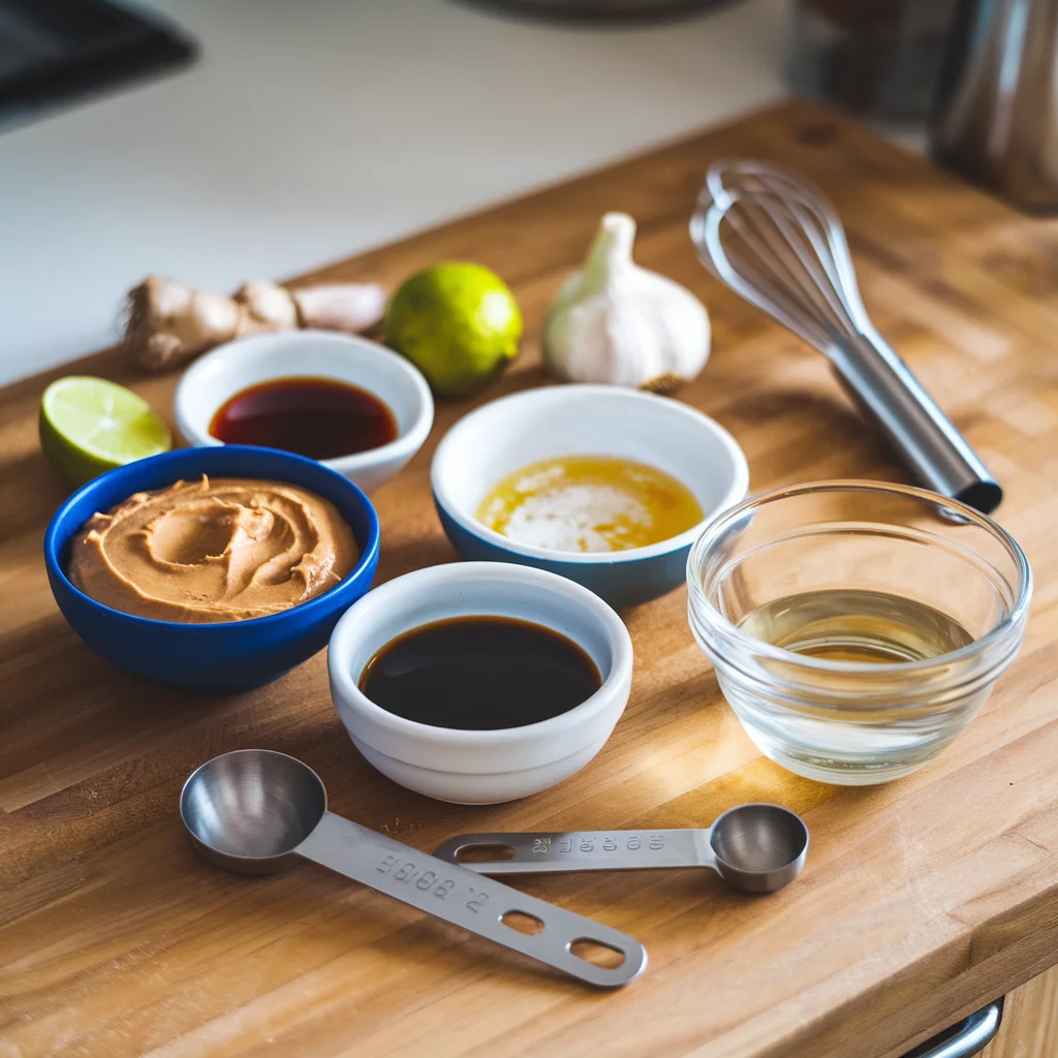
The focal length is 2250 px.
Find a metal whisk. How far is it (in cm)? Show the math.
Position in the image: (828, 312)
Edges: (713, 166), (986, 512)
Size in the image = sqrt((986 - 713)^2 + (512 - 166)^2) = 441 px
True size: about 17.0 cm
Distance from the camera = focal length * true size / size in the image = 2250 * 17.0 / 441 = 86.7 cm
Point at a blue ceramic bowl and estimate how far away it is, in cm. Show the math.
Position in the image: (225, 638)
Edges: (54, 593), (378, 559)
Size in the image = sqrt((378 - 54)^2 + (593 - 559)^2) = 326 px
True size: about 9.8 cm
Distance from the camera = focal length * true size / size in the image = 2250 * 9.8 / 326 = 67.6 cm
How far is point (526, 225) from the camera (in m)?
0.947
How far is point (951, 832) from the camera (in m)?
0.653
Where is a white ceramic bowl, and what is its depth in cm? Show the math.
Position in the image: (596, 436)
Edges: (431, 471), (748, 484)
Size in the image = sqrt((748 - 431)^2 + (484 - 471)^2) = 317 px
True size: about 10.8 cm
Distance from the camera = focal length * true size / size in the image = 2250 * 10.8 / 317 = 76.7 cm
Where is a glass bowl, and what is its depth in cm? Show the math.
Position in the image: (854, 621)
Edges: (690, 621), (1023, 624)
Size in the image = sqrt((1023 - 690)^2 + (624 - 621)^2) = 333 px
True size: about 10.2 cm
Distance from the camera = focal length * true size / size in the image = 2250 * 10.2 / 333 = 68.9 cm
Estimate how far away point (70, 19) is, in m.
1.113
